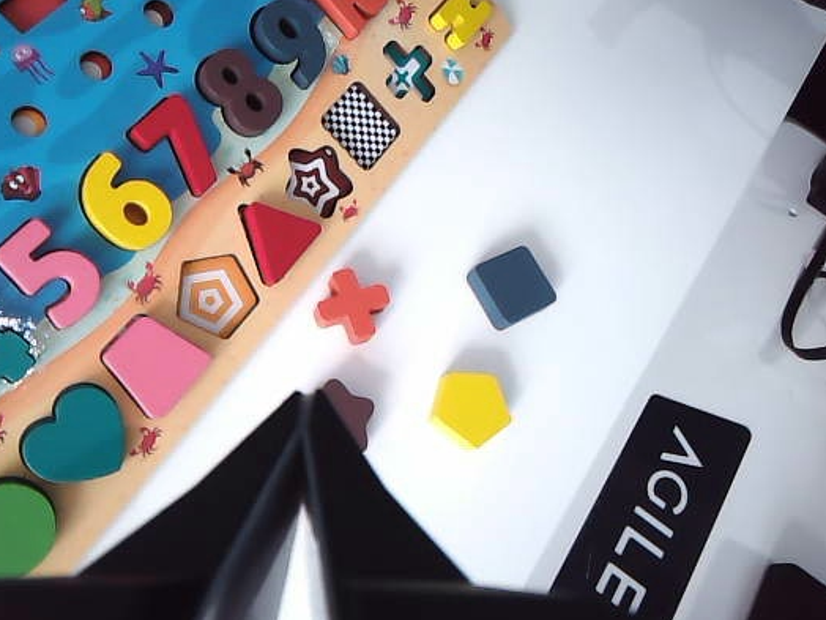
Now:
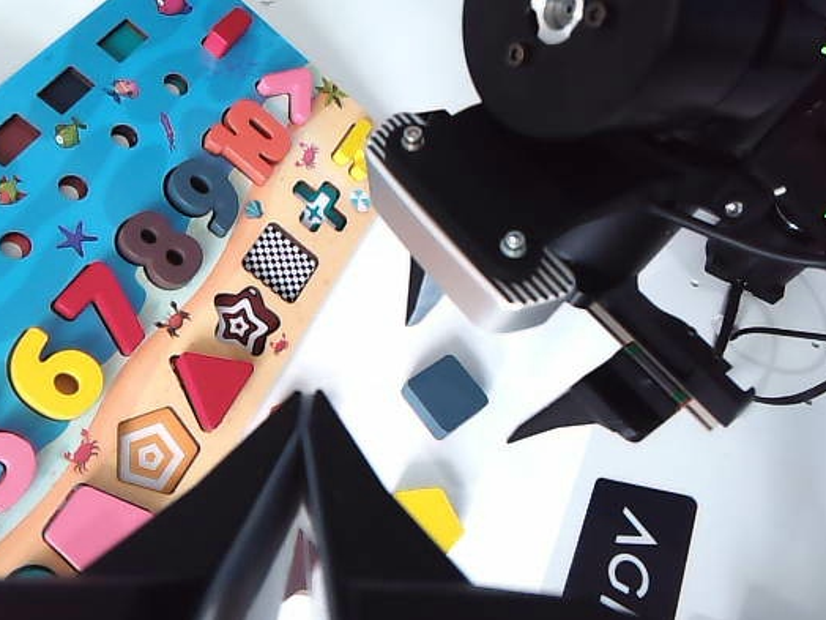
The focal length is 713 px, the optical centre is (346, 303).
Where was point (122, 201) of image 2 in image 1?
[206, 34]
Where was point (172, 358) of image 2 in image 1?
[241, 207]
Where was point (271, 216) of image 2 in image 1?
[357, 75]
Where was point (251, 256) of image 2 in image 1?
[331, 114]
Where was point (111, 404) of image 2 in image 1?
[177, 242]
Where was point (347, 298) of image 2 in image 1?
[424, 173]
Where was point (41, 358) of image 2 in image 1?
[113, 185]
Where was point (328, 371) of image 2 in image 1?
[395, 245]
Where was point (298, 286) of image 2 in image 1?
[376, 153]
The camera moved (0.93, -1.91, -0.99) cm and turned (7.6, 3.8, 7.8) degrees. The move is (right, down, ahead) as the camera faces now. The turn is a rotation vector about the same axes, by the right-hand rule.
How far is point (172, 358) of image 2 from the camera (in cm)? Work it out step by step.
In image 1: (241, 207)
Lens distortion: small
Corrected for the turn = (241, 207) rotated by (-7.6, -3.8, -7.8) degrees = (187, 320)
Parallax in y = 320 - 358 = -38 px
Pixels from centre = 320 - 303 = 17 px
Depth = (focal length * move down - pixels from centre * move ahead) / parallax = (713 * (-1.91) - 17 * (-0.99)) / (-38) = (-1361.83 - (-16.83)) / (-38) = -1345 / (-38) = 35.4 cm
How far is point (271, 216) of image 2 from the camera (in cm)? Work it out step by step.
In image 1: (357, 75)
Lens distortion: small
Corrected for the turn = (357, 75) rotated by (-7.6, -3.8, -7.8) degrees = (286, 179)
Parallax in y = 179 - 216 = -37 px
Pixels from centre = 179 - 303 = -124 px
Depth = (focal length * move down - pixels from centre * move ahead) / parallax = (713 * (-1.91) - (-124) * (-0.99)) / (-37) = (-1361.83 - 122.76) / (-37) = -1484.59 / (-37) = 40.1 cm
